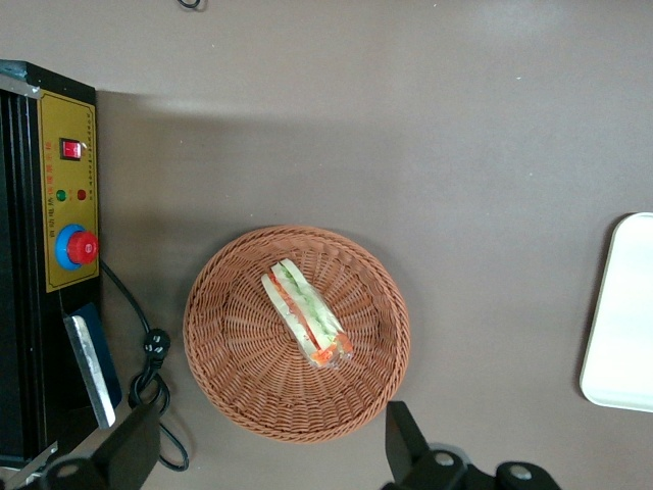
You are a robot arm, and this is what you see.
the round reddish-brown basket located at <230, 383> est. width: 11.5 in
